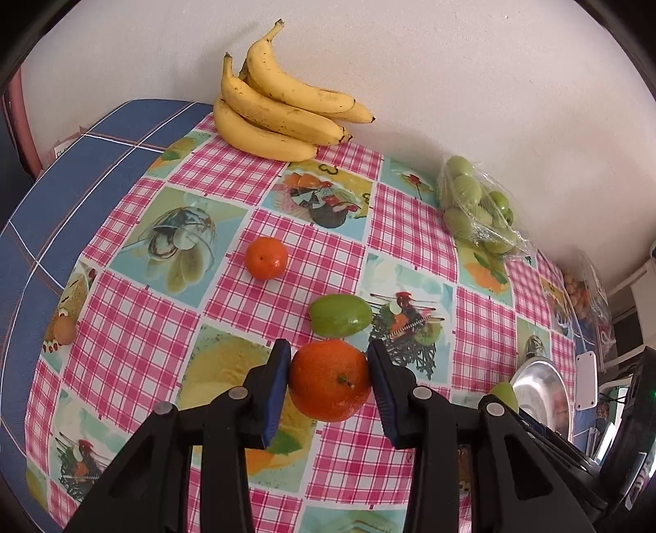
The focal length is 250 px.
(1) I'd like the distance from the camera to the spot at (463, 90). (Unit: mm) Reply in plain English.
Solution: From where the picture was taken, the spot at (463, 90) is about 246 mm away.
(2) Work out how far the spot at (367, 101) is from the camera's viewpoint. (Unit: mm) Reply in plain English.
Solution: The depth at the spot at (367, 101) is 304 mm.
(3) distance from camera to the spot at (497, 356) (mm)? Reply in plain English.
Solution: The depth of the spot at (497, 356) is 254 mm.
